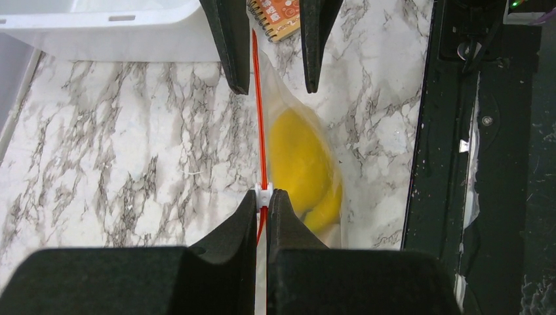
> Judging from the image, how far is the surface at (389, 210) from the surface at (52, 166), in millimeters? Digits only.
563
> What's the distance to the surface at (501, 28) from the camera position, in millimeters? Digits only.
370
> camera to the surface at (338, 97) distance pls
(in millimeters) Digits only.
406
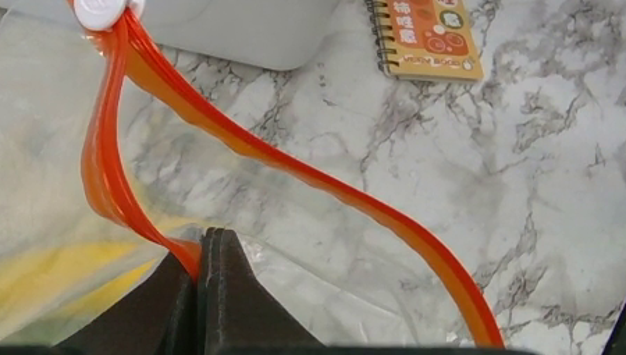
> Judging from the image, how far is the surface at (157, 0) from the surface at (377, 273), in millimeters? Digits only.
234
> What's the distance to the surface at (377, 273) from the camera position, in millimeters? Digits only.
409
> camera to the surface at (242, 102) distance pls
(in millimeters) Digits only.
450
